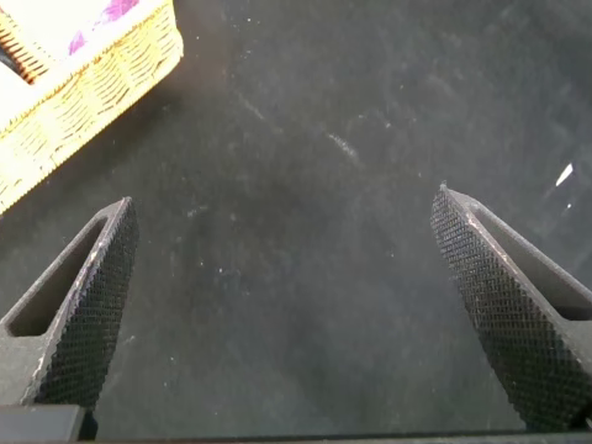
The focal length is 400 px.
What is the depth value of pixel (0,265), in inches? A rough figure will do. About 9 inches.
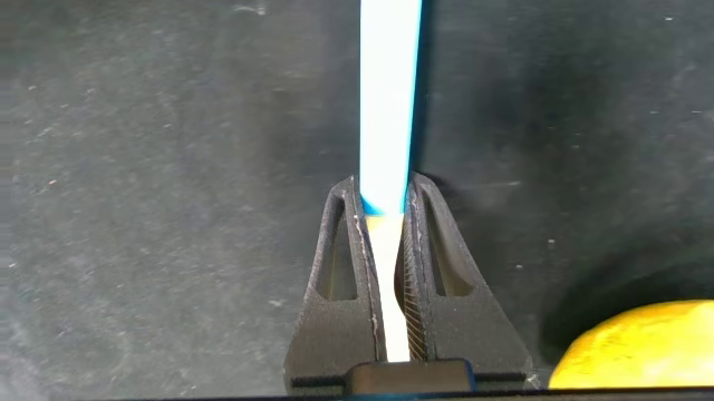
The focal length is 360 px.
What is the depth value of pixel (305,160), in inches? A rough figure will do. About 5 inches.
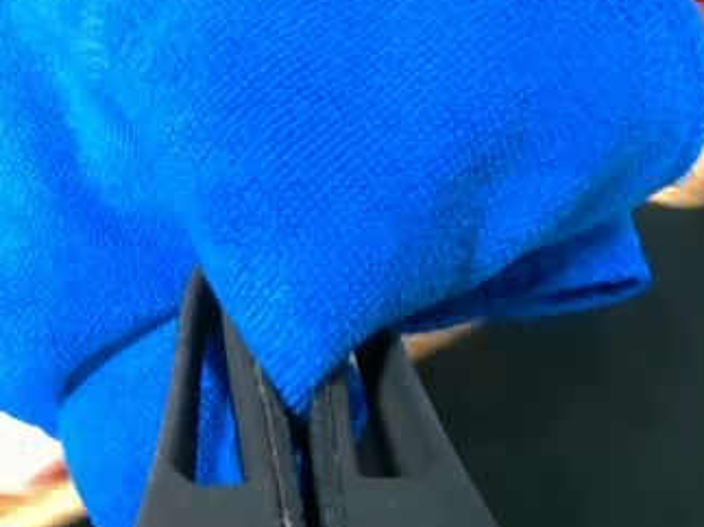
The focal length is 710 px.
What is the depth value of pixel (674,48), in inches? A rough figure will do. About 4 inches.
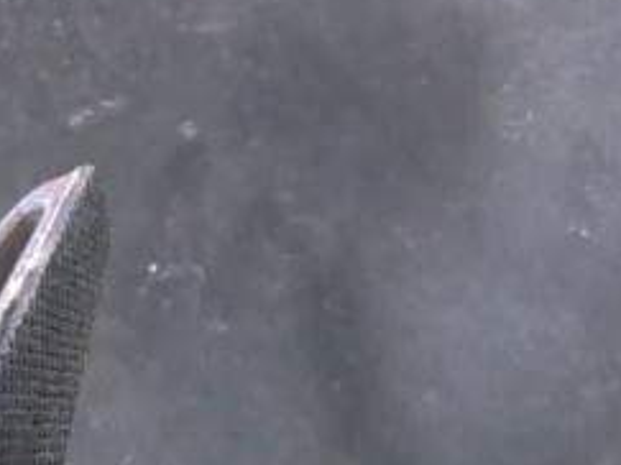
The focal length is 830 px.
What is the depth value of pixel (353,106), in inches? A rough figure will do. About 8 inches.
